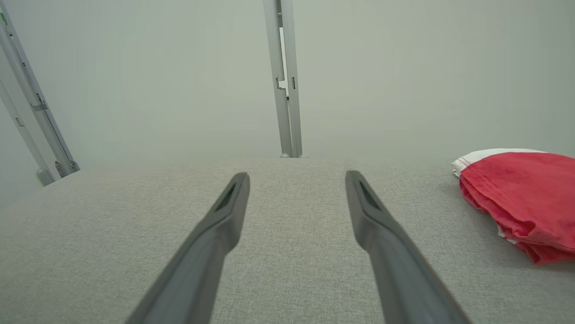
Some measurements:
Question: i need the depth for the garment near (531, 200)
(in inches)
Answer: Estimated at 9.5 inches.

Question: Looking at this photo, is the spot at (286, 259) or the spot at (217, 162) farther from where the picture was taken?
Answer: The spot at (217, 162) is further away.

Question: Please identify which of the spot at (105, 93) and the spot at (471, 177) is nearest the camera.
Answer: The spot at (471, 177) is closer.

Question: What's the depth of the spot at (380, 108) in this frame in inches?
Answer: About 28.9 inches.

